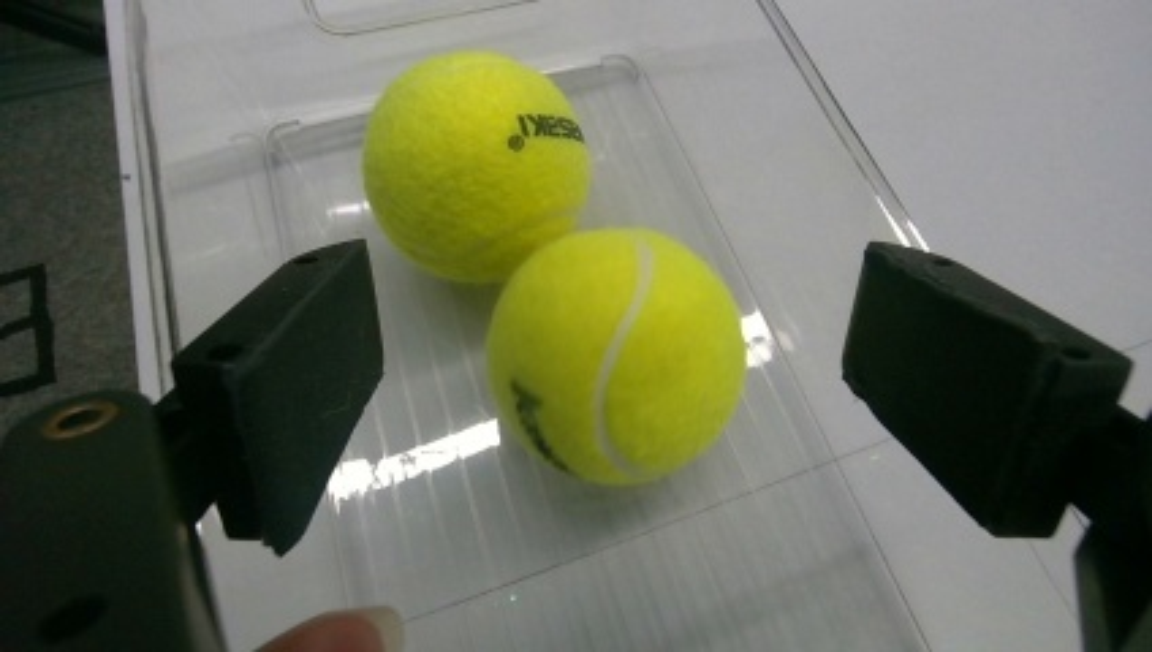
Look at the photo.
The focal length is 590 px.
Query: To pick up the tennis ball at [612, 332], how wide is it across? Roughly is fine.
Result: 6 cm.
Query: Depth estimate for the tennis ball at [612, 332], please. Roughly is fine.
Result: 13 cm.
